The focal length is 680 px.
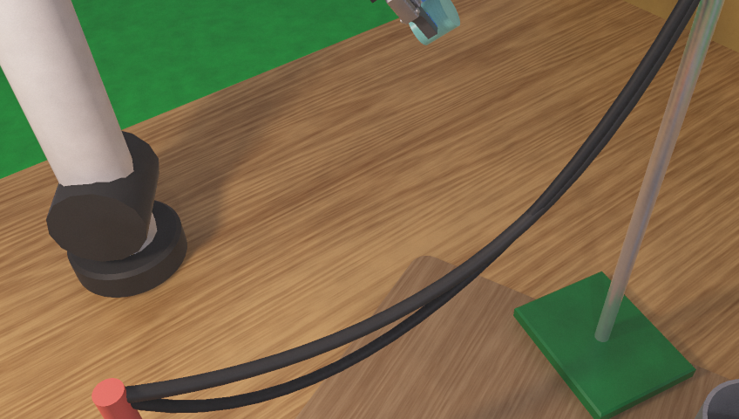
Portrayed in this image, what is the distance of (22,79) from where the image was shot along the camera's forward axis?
1.745 ft

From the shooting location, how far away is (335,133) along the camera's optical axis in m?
0.862

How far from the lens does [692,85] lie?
0.417 m

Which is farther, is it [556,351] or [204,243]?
[204,243]

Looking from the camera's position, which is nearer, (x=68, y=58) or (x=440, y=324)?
(x=68, y=58)

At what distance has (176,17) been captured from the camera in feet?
8.008

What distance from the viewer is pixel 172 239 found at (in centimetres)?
69.2

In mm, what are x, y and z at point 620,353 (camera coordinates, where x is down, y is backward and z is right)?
(126, -594, 219)

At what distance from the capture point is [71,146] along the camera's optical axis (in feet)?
1.895

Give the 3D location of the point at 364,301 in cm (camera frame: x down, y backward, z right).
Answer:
(9.0, -66.8, -0.5)

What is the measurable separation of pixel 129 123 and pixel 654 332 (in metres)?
1.722

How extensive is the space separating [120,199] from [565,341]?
0.416 m

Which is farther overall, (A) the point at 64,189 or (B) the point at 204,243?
(B) the point at 204,243

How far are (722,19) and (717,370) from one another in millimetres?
573

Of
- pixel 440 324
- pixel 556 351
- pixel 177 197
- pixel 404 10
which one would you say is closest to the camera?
pixel 404 10

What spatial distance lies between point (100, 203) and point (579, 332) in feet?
1.456

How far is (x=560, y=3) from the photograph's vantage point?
3.531 feet

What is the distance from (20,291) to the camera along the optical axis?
2.285 ft

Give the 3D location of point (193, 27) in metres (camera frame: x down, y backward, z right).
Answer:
(-0.636, -2.386, -0.618)

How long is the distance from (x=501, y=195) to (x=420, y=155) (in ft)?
0.375

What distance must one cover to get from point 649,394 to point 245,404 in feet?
1.134

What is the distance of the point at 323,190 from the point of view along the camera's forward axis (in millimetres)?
787

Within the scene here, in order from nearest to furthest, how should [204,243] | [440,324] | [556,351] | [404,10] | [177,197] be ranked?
[404,10] < [556,351] < [440,324] < [204,243] < [177,197]
